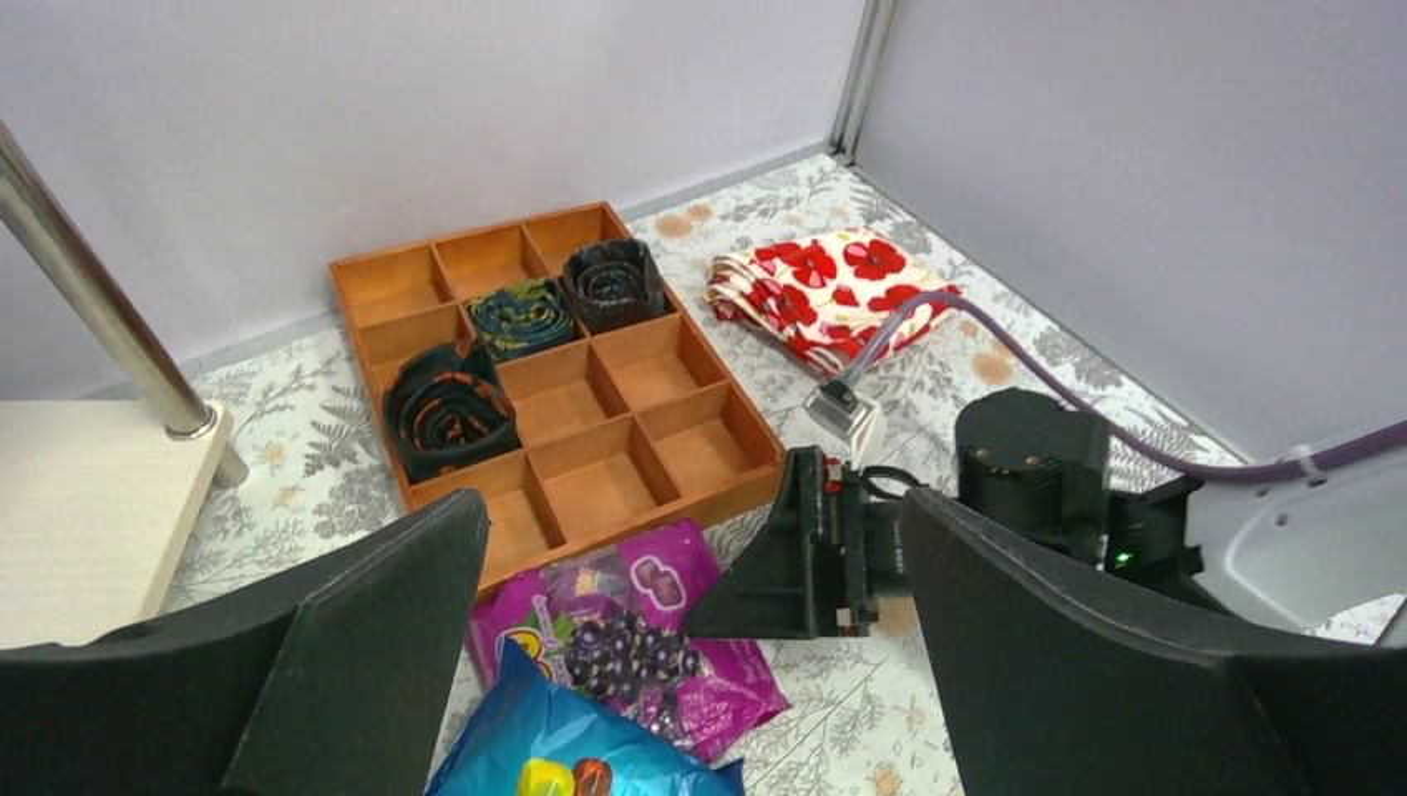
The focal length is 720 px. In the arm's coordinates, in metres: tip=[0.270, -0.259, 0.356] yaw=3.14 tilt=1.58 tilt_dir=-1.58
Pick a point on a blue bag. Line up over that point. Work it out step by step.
Blue bag: at (545, 745)
Spot straight below the gripper: below the image
Gap right in the image ≈ -0.051 m
Gap up in the image ≈ 0.021 m
Image right, in the arm's axes = (cos(yaw), sin(yaw)) = (cos(3.14), sin(3.14)) = (-1.000, 0.002)
Image up, in the arm's axes = (-sin(yaw), cos(yaw)) = (-0.002, -1.000)
Move = gap right * image right + gap up * image up = -0.051 * (-1.000, 0.002) + 0.021 * (-0.002, -1.000) = (0.051, -0.021) m
New position = tip + move = (0.270, -0.259) + (0.051, -0.021) = (0.321, -0.280) m
Distance to move = sqrt(0.051^2 + (-0.021)^2) = 0.055 m
Lined up to begin with (within 0.02 m)? 0.055 >= 0.02, so no
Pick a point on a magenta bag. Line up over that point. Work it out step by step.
Magenta bag: at (593, 609)
Spot straight below the gripper: below the image
Gap right in the image ≈ -0.035 m
Gap up in the image ≈ 0.100 m
Image right, in the arm's axes = (cos(yaw), sin(yaw)) = (cos(3.14), sin(3.14)) = (-1.000, 0.002)
Image up, in the arm's axes = (-sin(yaw), cos(yaw)) = (-0.002, -1.000)
Move = gap right * image right + gap up * image up = -0.035 * (-1.000, 0.002) + 0.100 * (-0.002, -1.000) = (0.035, -0.100) m
New position = tip + move = (0.270, -0.259) + (0.035, -0.100) = (0.305, -0.359) m
Distance to move = sqrt(0.035^2 + (-0.100)^2) = 0.106 m
Lined up to begin with (within 0.02 m)? 0.106 >= 0.02, so no
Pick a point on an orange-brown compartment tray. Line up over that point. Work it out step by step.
Orange-brown compartment tray: at (652, 448)
Spot straight below the gripper: below the image
Gap right in the image ≈ -0.005 m
Gap up in the image ≈ 0.235 m
Image right, in the arm's axes = (cos(yaw), sin(yaw)) = (cos(3.14), sin(3.14)) = (-1.000, 0.002)
Image up, in the arm's axes = (-sin(yaw), cos(yaw)) = (-0.002, -1.000)
Move = gap right * image right + gap up * image up = -0.005 * (-1.000, 0.002) + 0.235 * (-0.002, -1.000) = (0.005, -0.235) m
New position = tip + move = (0.270, -0.259) + (0.005, -0.235) = (0.275, -0.494) m
Distance to move = sqrt(0.005^2 + (-0.235)^2) = 0.235 m
Lined up to begin with (within 0.02 m)? 0.235 >= 0.02, so no
